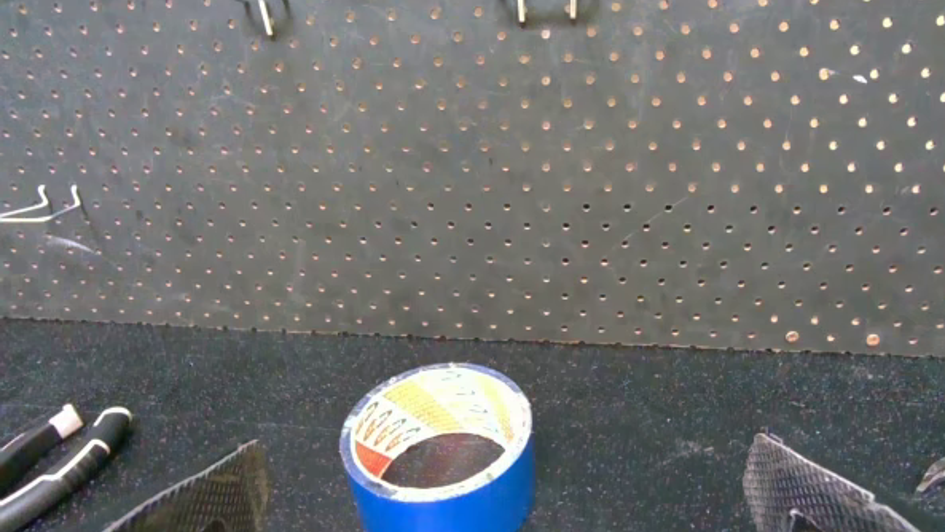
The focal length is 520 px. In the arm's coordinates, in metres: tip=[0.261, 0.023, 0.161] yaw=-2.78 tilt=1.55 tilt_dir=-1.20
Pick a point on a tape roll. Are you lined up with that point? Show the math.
Tape roll: at (437, 453)
Spot straight below the gripper: below the image
Offset right in the image ~ -0.049 m
Offset up in the image ~ 0.138 m
Image right, in the arm's axes = (cos(yaw), sin(yaw)) = (cos(-2.78), sin(-2.78)) = (-0.935, -0.354)
Image up, in the arm's axes = (-sin(yaw), cos(yaw)) = (0.354, -0.935)
Move = offset right * image right + offset up * image up = -0.049 * (-0.935, -0.354) + 0.138 * (0.354, -0.935) = (0.095, -0.112) m
New position = tip + move = (0.261, 0.023) + (0.095, -0.112) = (0.356, -0.089) m
Length of the move = sqrt(0.095**2 + (-0.112)**2) = 0.147 m
Lined up (within 0.02 m)? 0.147 >= 0.02, so no
